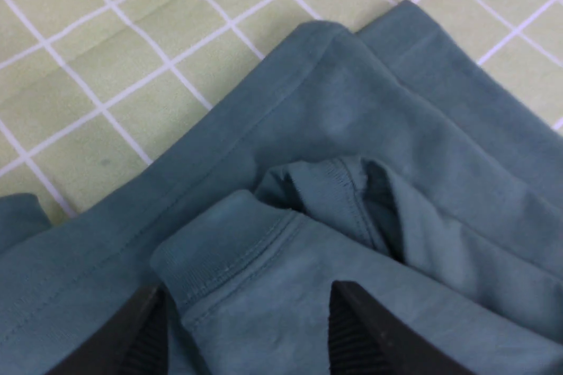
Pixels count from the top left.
From the lens, the ribbed cuff at (206,253) is about 17.9 cm away.
A ruler laid along the ribbed cuff at (206,253) would read about 5.0 cm.
